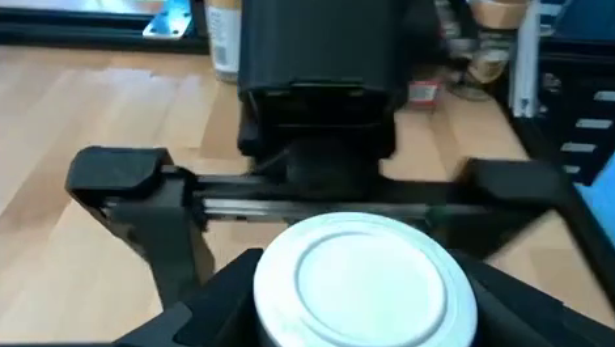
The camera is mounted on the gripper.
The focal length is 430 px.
Input: Could you estimate how far the white-capped jar at pixel (x=355, y=299) is from the camera (mm)?
Output: 81 mm.
Input: Could you estimate how far pixel (x=263, y=240) is from the camera (mm)?
Output: 328 mm.
Input: Could you estimate how far pixel (x=280, y=113) is from the camera (mm)?
Output: 139 mm.
Input: Could you estimate how far pixel (x=521, y=88) is from the camera (mm)?
Output: 473 mm.
Input: Could you estimate how far pixel (x=242, y=283) is from the camera (mm)?
Output: 83 mm.
Input: Could you estimate how far pixel (x=70, y=189) is from the camera (mm)?
Output: 140 mm.
Input: Is pixel (x=543, y=237) at less than 700 mm from the camera?
Output: Yes.
